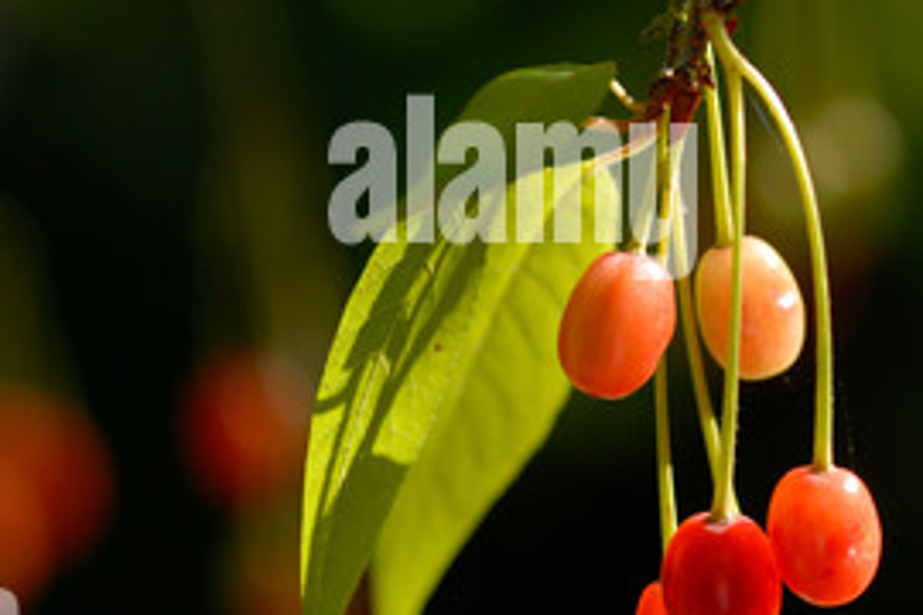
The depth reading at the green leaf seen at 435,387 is 232 mm.
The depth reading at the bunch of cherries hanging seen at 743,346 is 242 mm.
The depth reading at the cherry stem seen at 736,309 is 230 mm.
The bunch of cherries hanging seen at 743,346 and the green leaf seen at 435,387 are 25 mm apart.
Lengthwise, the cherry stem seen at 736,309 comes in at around 32 mm.
